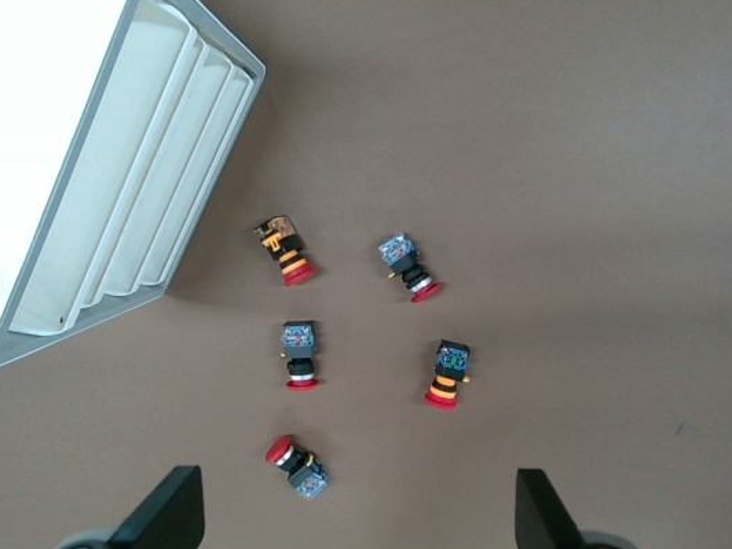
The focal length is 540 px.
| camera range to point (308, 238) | 62.3cm |
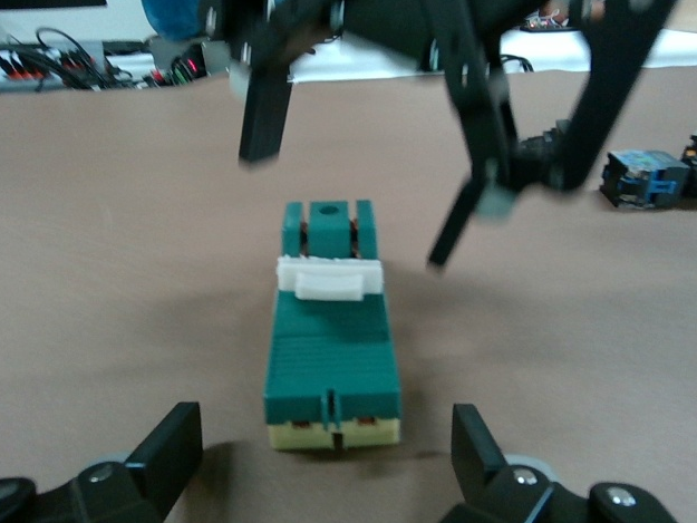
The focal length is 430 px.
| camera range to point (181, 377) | 17.5cm |
